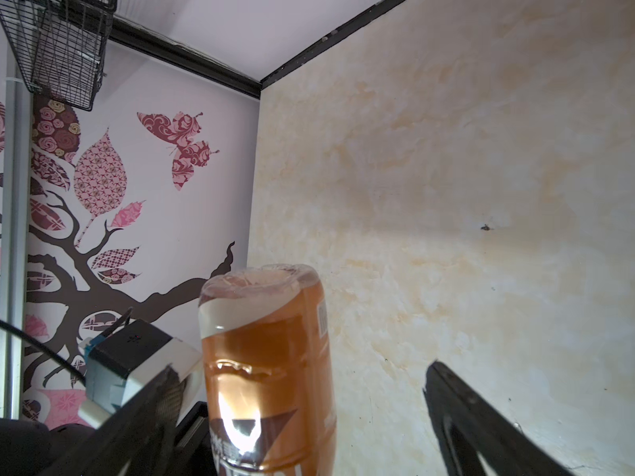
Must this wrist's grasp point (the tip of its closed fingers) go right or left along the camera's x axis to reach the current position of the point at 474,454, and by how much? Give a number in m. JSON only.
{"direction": "right", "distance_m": 0.052}

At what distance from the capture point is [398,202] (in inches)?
14.66

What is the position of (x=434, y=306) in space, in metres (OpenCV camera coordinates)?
(0.140, 0.076, 0.335)

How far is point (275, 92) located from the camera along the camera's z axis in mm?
616

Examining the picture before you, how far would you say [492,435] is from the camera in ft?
0.22

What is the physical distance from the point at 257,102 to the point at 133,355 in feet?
2.43

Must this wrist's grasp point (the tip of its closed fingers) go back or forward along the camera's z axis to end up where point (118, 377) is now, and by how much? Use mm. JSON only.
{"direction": "forward", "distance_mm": 20}

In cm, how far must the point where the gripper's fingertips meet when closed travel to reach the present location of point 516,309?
27.0

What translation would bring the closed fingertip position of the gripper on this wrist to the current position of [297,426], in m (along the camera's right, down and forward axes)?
(-0.002, 0.024, 0.013)

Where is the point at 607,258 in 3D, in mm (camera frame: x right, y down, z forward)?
(235, 15, 232)

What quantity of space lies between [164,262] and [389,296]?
532mm

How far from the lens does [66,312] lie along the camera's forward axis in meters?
0.52

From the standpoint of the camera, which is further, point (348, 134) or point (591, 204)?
point (348, 134)

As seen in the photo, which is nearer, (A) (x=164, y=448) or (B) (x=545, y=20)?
(A) (x=164, y=448)

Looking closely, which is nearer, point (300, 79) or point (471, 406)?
point (471, 406)

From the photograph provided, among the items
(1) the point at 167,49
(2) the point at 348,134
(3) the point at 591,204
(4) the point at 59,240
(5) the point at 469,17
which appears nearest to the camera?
(3) the point at 591,204

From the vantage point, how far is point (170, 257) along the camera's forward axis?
63.6 centimetres

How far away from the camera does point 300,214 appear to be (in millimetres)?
534

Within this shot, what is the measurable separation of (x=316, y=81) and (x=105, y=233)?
528 millimetres

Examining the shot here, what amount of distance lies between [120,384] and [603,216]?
1.153 ft

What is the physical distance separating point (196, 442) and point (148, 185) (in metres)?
0.57

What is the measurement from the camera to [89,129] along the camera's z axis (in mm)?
504

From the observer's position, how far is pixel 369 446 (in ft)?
1.31

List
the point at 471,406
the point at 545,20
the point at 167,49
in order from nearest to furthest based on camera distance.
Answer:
the point at 471,406 < the point at 545,20 < the point at 167,49

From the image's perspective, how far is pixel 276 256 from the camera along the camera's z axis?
59.6 centimetres

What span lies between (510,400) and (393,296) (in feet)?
0.49

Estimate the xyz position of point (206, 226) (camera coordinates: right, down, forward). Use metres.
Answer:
(-0.292, -0.030, 0.685)
